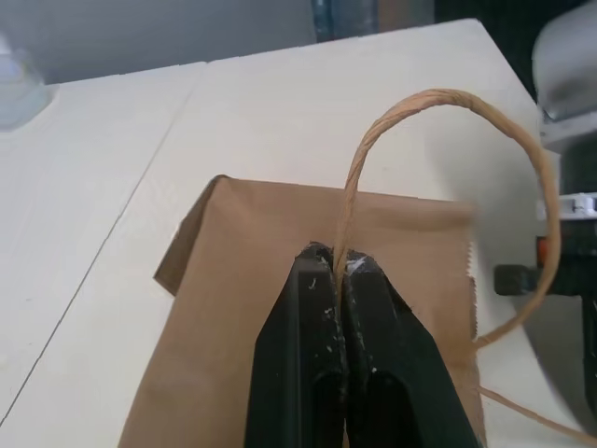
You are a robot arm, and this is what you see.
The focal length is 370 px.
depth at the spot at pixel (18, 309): 0.283 metres.
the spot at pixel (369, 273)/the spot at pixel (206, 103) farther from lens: The spot at pixel (206, 103).
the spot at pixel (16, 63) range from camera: 0.568 metres.
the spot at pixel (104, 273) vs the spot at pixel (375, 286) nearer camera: The spot at pixel (375, 286).
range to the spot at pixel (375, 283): 0.074 metres.
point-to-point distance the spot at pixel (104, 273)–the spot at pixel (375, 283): 0.278 metres.
